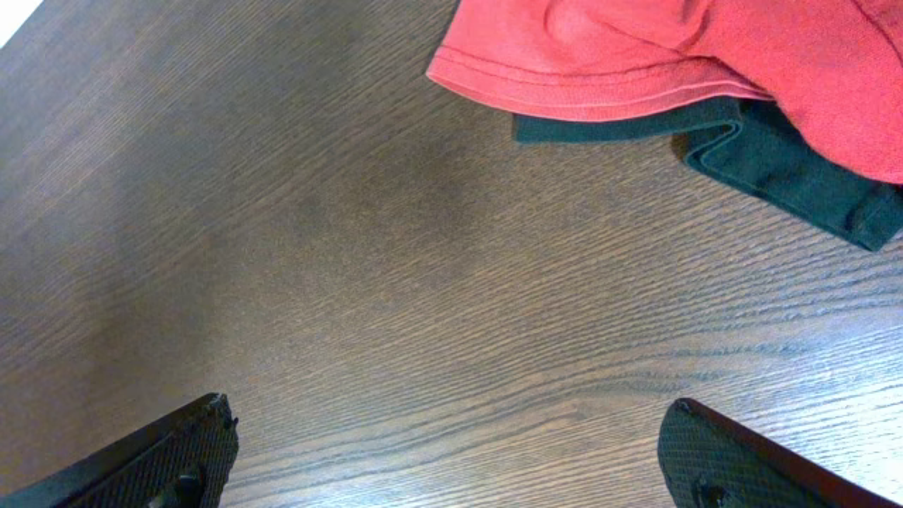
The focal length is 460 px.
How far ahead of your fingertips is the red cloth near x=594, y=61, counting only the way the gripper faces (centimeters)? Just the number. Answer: 15.3
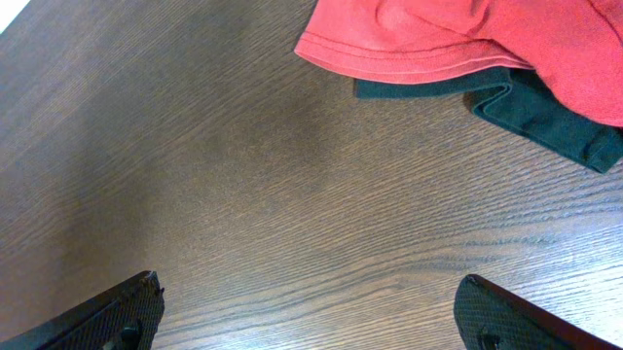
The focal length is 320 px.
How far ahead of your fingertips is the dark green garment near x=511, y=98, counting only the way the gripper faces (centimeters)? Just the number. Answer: 11.9
